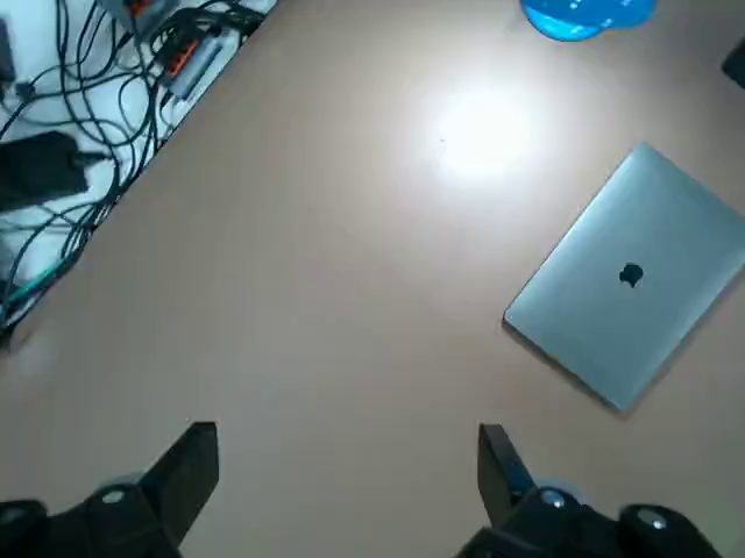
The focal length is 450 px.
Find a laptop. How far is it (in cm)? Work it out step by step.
Position in the image: (647, 256)
Opposite edges: (562, 367), (704, 187)
Size in pixels = √((704 - 562)² + (367 - 187)²) = 229 px
Physical size ≈ 30.6 cm
Depth = focal length · physical size / size in pixels = 450 · 30.6 / 229 = 60.1 cm
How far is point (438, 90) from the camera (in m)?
0.61
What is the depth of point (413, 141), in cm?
61.6
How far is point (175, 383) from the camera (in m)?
0.63
